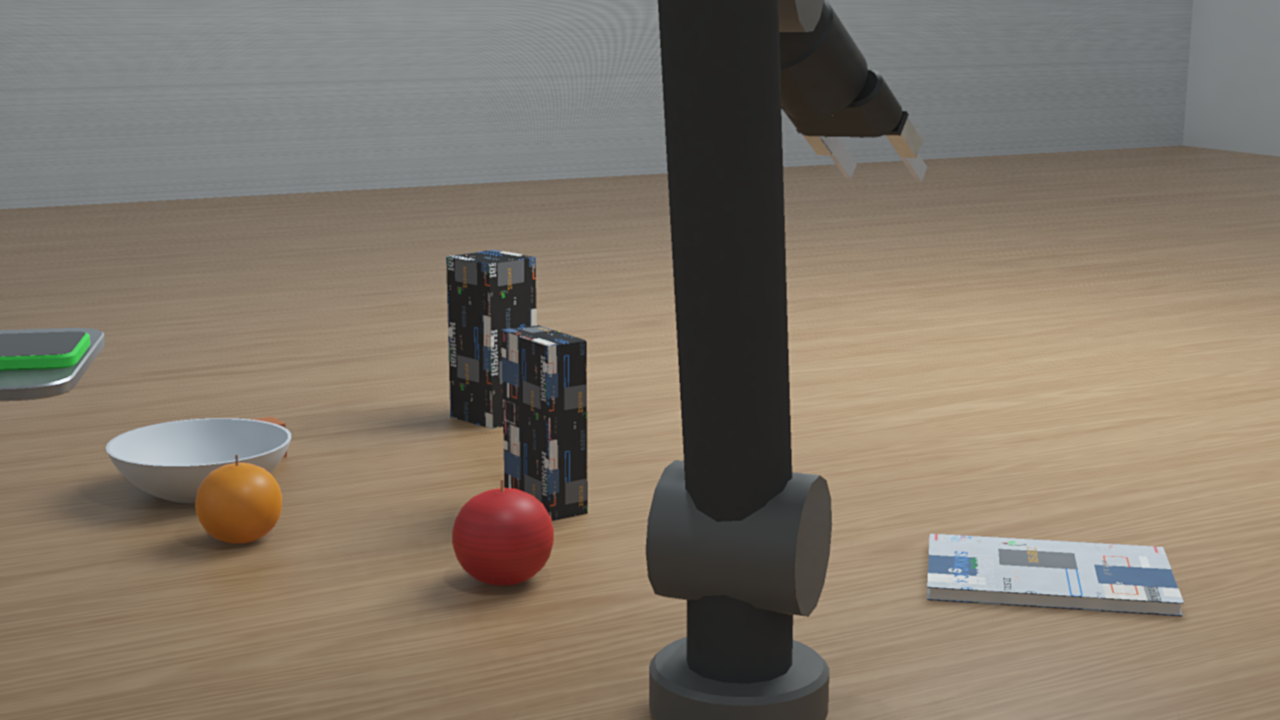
Q: Is it the book at (1052, 575) or the bowl at (194, 450) that's closer to the camera?
A) the book
B) the bowl
A: A
Q: What distance separates the book at (1052, 575) from the bowl at (194, 450)?
A) 0.85 m
B) 0.41 m
C) 0.19 m
A: A
Q: the camera and the spot at pixel (355, 270) less than 1 m apart?
A) No
B) Yes
A: A
Q: distance the box at (546, 418) and the spot at pixel (355, 270)
A) 1.44 m
B) 0.61 m
C) 0.93 m
D) 2.22 m
A: A
Q: The box at (546, 418) closer than 0.83 m to the lens?
A) No
B) Yes
A: A
